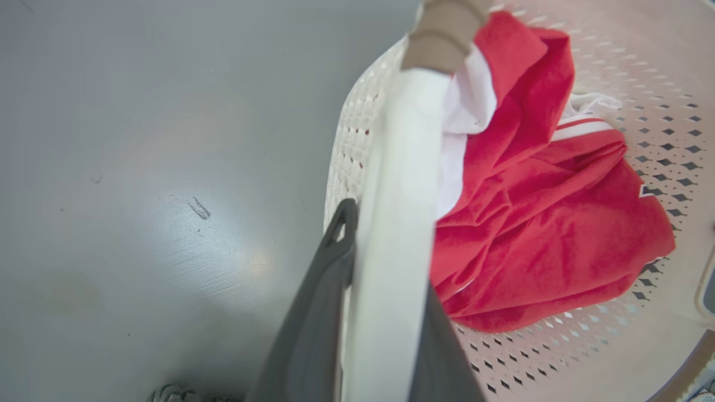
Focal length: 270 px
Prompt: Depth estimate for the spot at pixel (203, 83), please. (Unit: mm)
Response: 159 mm

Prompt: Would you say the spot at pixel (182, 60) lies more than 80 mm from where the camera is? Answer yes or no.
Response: Yes

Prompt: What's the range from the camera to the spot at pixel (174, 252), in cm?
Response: 18.0 cm

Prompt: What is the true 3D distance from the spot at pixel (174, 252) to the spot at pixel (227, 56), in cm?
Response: 13.1 cm

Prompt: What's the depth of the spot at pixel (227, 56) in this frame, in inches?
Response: 6.3 in

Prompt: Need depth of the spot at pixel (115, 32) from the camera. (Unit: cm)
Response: 13.8 cm

